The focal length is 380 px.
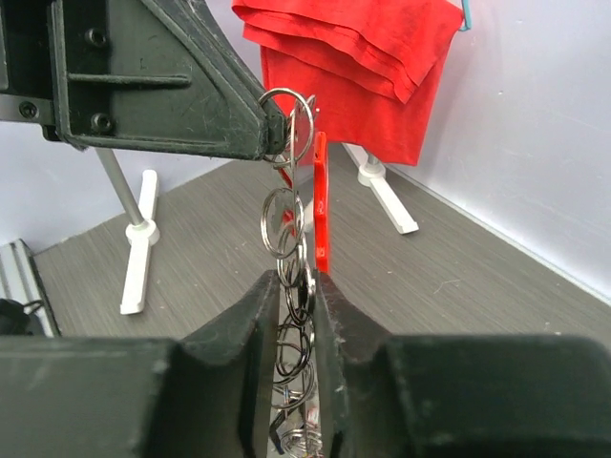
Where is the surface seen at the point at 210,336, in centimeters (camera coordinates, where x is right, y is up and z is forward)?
(-1.9, -2.2, 8.1)

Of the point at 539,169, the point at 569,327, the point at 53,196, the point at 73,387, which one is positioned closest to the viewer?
the point at 73,387

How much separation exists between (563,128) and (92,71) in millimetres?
614

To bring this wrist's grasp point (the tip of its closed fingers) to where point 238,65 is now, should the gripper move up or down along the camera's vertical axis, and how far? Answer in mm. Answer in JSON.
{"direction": "up", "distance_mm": 74}

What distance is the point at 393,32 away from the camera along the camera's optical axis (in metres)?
0.523

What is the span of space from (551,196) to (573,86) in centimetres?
17.2

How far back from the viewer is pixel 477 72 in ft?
1.957

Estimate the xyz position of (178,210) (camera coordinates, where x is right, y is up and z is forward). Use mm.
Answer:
(-256, 48, 785)

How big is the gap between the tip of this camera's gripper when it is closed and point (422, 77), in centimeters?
50.9

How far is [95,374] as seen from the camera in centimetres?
3.2

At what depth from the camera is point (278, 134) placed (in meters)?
0.120

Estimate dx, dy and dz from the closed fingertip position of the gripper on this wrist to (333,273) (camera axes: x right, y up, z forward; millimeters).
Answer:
(60, -51, 501)

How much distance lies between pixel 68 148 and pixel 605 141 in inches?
34.70

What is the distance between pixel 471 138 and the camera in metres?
0.664

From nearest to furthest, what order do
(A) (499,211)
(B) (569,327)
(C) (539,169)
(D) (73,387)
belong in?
1. (D) (73,387)
2. (B) (569,327)
3. (C) (539,169)
4. (A) (499,211)

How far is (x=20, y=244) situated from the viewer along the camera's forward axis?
2.425ft

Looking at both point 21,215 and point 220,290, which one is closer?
point 220,290

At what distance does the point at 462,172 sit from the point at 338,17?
371mm

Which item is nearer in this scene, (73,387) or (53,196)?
(73,387)

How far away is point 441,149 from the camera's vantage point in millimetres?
727

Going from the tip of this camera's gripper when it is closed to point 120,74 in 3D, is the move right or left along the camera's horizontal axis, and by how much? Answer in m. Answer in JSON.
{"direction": "left", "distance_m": 0.063}

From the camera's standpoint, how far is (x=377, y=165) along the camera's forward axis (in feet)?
2.585

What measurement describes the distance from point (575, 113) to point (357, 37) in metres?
0.320

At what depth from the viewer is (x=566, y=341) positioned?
3.5cm

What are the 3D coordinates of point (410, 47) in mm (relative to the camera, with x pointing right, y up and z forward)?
(157, 265, 530)

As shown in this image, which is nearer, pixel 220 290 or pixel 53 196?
pixel 220 290
